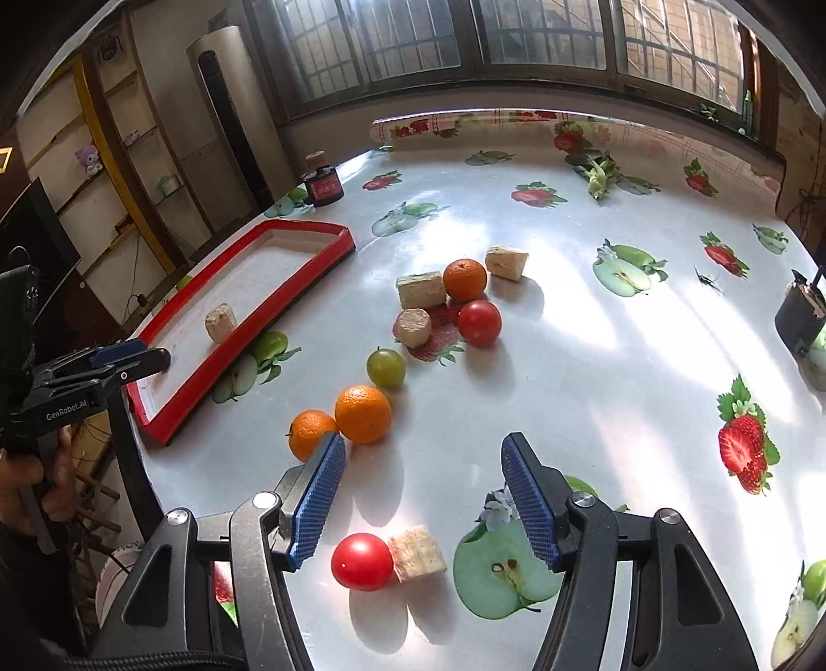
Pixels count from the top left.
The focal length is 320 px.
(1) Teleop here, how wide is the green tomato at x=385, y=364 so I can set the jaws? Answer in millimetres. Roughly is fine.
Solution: 26 mm.
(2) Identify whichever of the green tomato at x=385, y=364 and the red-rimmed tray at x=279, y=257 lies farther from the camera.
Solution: The red-rimmed tray.
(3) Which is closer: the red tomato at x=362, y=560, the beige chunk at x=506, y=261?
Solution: The red tomato.
